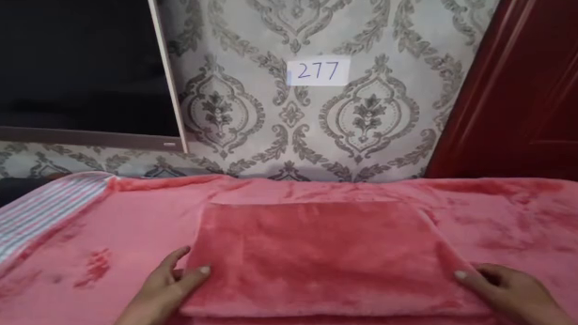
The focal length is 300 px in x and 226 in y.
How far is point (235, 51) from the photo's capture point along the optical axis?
66.3 cm

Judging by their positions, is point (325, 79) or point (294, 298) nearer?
point (294, 298)

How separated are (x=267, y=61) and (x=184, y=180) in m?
0.41

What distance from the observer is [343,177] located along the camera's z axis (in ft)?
2.71

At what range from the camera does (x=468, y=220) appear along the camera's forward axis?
639mm

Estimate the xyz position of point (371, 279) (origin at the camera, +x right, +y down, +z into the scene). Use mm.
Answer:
(107, 199, 371)

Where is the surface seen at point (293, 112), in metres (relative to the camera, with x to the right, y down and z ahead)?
(0.009, -0.148, 0.732)

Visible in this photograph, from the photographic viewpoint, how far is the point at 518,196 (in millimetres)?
727

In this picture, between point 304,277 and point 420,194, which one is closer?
point 304,277

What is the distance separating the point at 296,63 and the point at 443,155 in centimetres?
44.3

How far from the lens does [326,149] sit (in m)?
0.78

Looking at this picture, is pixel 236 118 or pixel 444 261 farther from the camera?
pixel 236 118

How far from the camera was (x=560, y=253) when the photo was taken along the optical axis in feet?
1.77

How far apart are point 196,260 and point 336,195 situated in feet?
1.33

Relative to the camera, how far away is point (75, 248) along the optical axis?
50.2 cm

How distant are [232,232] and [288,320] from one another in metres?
0.19

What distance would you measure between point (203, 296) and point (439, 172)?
0.68 metres

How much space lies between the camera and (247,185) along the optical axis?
29.22 inches

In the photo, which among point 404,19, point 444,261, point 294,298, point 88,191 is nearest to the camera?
point 294,298

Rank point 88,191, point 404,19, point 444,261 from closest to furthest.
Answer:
point 444,261
point 404,19
point 88,191

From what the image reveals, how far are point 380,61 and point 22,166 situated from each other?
103.5cm

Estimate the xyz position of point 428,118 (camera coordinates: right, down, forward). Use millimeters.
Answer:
(315, -125, 725)

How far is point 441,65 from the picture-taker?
2.171ft
